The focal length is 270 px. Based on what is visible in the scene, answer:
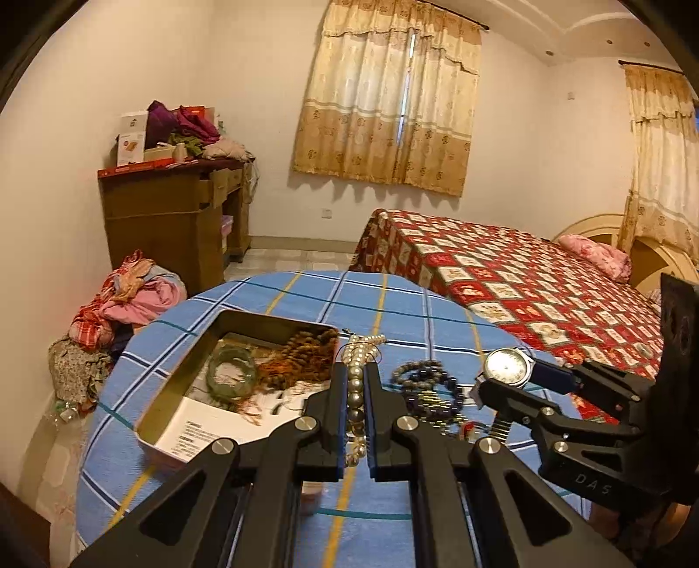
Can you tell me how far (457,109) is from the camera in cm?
176.4

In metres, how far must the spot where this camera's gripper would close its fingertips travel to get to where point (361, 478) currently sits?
0.129

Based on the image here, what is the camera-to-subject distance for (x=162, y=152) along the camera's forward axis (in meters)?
0.884

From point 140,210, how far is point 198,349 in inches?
43.97

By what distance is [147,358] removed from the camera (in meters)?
0.245

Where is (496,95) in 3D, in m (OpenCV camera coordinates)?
(1.350, -1.932, 1.693)

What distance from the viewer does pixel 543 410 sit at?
0.104m

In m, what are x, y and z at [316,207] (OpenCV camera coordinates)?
(-0.305, -0.786, 2.160)

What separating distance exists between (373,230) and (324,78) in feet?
4.570

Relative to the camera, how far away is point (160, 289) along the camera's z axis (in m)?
0.938

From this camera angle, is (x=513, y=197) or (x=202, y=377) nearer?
(x=202, y=377)

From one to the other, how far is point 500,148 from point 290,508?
2.816m

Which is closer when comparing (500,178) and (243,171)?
(243,171)

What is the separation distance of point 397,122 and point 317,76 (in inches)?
29.59

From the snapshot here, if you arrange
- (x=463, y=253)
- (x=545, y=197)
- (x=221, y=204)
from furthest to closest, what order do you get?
1. (x=545, y=197)
2. (x=221, y=204)
3. (x=463, y=253)

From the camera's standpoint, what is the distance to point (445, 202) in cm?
225.9

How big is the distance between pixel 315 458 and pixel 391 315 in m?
0.356

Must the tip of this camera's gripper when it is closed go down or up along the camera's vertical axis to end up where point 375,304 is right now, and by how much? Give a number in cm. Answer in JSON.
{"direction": "up", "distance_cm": 2.9}

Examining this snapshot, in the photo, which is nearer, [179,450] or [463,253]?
[179,450]

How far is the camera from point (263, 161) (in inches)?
73.76

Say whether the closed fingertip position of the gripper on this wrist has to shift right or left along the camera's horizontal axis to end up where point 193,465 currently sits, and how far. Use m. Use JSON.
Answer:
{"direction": "left", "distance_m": 0.043}

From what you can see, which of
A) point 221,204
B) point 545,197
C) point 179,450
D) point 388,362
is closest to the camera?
point 179,450

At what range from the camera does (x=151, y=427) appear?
15.7 centimetres

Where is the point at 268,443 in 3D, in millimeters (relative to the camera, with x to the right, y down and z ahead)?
(-25, 42, 68)

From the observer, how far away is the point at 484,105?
1755 millimetres

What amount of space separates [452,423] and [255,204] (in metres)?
2.224

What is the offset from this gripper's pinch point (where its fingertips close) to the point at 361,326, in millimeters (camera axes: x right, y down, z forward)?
(13, 1, 255)
